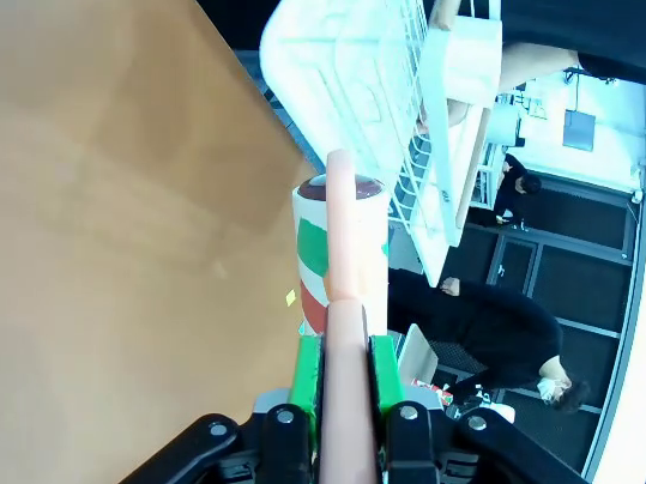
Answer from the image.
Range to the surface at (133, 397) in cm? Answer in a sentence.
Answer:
I'd say 43.5 centimetres.
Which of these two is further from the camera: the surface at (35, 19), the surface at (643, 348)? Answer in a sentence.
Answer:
I think the surface at (643, 348).
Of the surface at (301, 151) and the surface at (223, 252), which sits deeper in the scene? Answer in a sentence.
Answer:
That's the surface at (301, 151).
